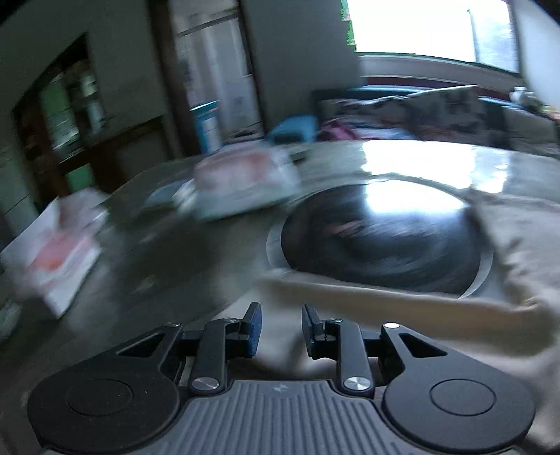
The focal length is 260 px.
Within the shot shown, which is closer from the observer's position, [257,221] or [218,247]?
[218,247]

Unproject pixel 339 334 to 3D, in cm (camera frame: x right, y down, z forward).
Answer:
(2.2, 3.5, 9.6)

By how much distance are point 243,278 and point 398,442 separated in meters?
0.202

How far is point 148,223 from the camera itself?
1.053ft

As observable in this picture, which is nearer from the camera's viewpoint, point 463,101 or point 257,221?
point 257,221

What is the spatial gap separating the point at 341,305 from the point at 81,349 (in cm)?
23.1

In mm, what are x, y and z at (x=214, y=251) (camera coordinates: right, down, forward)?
(-72, 7, 264)

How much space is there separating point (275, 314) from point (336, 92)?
171.9cm

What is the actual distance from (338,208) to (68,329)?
0.337 m

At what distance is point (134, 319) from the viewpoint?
19.6 cm

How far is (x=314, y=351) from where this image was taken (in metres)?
0.102

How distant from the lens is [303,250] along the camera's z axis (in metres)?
0.257

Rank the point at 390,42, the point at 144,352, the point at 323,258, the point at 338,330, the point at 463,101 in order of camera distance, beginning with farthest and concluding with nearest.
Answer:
1. the point at 390,42
2. the point at 463,101
3. the point at 323,258
4. the point at 338,330
5. the point at 144,352

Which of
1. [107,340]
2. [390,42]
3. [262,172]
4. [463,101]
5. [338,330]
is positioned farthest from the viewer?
[390,42]

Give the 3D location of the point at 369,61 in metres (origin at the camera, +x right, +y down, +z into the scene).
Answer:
(0.783, -1.668, 1.819)

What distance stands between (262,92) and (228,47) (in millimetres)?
600

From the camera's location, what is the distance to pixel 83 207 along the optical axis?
39.5cm

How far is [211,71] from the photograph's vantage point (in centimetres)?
213.0

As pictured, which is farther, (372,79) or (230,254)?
(372,79)

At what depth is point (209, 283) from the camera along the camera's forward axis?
228 mm

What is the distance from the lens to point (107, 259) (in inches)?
10.42

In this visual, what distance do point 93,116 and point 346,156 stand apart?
2.229m

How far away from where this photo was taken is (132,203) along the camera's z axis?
1.238 feet
